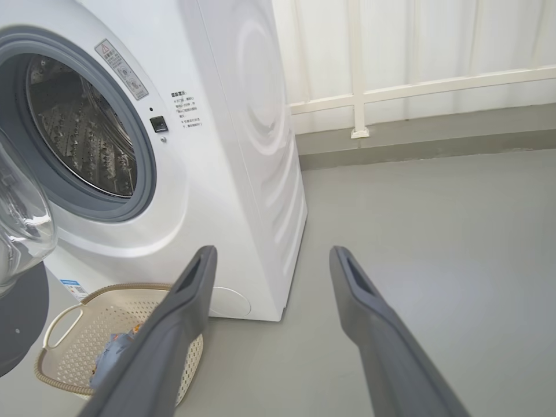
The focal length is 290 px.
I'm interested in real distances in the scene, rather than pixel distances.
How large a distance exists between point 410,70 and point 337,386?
3.477 ft

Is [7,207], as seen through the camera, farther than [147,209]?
No

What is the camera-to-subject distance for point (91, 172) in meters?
0.613

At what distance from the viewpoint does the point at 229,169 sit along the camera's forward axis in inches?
16.04

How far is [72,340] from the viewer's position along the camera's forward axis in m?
0.561

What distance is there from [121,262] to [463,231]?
31.86 inches

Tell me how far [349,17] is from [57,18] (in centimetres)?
92.0

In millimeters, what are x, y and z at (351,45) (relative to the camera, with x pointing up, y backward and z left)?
(573, -1012, -259)

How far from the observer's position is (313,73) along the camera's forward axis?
3.716ft

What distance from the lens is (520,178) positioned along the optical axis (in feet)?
2.873

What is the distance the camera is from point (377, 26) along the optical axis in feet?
3.301

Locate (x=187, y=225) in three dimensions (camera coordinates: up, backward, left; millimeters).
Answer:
(-29, -482, 152)

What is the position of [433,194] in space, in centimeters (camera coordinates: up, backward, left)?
(4.3, -89.5, -47.3)

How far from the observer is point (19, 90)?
0.458 metres

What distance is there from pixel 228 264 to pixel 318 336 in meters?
0.237

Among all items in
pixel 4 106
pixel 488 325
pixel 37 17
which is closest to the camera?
pixel 37 17

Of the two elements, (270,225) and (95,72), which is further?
(270,225)

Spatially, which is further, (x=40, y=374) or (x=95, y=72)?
(x=40, y=374)

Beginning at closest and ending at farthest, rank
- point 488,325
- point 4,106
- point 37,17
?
point 37,17 → point 4,106 → point 488,325

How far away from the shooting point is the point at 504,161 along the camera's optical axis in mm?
968

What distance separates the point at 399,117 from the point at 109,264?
1225mm

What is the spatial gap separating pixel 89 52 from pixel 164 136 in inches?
5.53

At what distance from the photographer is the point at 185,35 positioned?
320mm
